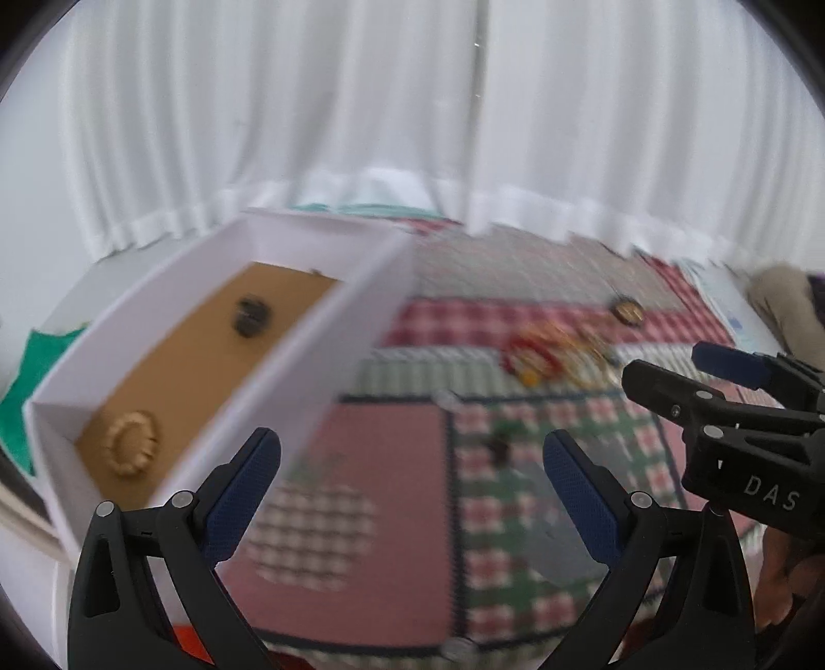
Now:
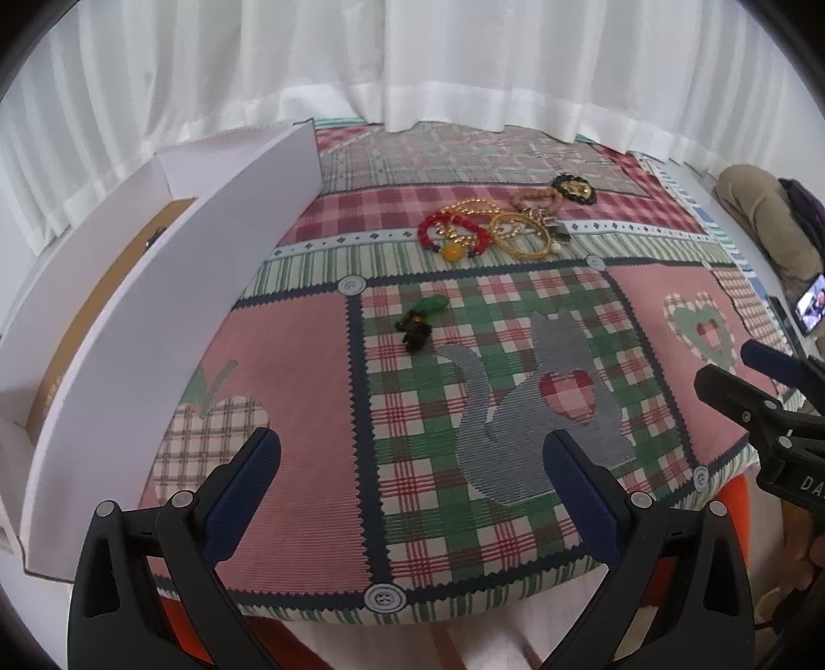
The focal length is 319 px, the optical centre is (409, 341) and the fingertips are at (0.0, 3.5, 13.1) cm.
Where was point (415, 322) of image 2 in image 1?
[498, 440]
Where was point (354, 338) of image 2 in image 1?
[447, 448]
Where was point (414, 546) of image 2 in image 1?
[486, 610]
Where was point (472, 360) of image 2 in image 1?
[541, 475]
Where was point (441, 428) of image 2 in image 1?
[513, 527]
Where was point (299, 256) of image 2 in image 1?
[398, 363]
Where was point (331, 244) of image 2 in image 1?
[426, 356]
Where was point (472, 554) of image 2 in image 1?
[527, 617]
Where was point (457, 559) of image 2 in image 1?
[515, 621]
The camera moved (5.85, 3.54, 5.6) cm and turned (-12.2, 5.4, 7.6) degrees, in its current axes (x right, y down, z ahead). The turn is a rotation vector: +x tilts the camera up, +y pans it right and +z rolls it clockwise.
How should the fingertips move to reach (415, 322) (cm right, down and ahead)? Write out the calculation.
Same point in image 1: (498, 440)
Lens distortion: too large to triangulate
Depth by eye ≈ 22.8 cm
Right of the camera = (x − centre x) × depth ÷ focal length = (415 − 409) × 22.8 ÷ 319 = 0.4 cm
Down from the camera = (y − centre y) × depth ÷ focal length = (322 − 341) × 22.8 ÷ 319 = -1.4 cm
Offset = (right, down, depth) − fingertips = (0.4, -1.4, 22.8) − (0.0, 3.5, 13.1) = (0.4, -4.9, 9.7) cm
Would the fingertips close on that exact spot? no
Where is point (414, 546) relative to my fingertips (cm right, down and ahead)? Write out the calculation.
Same point in image 1: (486, 610)
Lens distortion: too large to triangulate
Depth by eye ≈ 14.8 cm
Right of the camera ≈ 0.3 cm
Down from the camera ≈ 11.2 cm
Offset = (right, down, depth) − fingertips = (0.3, 11.2, 14.8) − (0.0, 3.5, 13.1) = (0.3, 7.7, 1.7) cm
Would the fingertips close on that exact spot? no
